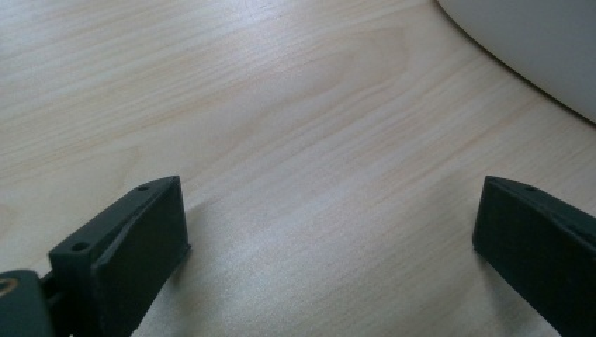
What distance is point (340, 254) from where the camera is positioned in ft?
0.323

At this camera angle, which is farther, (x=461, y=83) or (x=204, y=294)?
(x=461, y=83)

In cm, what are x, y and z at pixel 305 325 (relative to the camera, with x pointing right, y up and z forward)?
(0.2, -4.6, 8.9)

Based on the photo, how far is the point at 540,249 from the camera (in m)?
0.067

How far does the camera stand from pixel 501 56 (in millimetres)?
133

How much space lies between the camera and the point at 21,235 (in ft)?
0.332

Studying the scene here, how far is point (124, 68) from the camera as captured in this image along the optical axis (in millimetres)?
134

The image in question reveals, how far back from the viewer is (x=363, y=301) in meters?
0.092

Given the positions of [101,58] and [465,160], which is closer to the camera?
[465,160]

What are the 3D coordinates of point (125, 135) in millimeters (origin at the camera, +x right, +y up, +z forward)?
(-67, 13, 119)

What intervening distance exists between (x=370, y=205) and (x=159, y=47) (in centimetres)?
11.8

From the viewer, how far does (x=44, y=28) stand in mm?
146

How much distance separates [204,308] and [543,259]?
3.49 inches

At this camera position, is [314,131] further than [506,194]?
Yes

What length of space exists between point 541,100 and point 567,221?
0.089 metres

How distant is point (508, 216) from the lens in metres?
0.075

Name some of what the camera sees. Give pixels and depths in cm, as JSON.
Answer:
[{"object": "table", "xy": [246, 106], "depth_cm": 12.5}]

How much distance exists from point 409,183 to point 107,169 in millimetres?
111
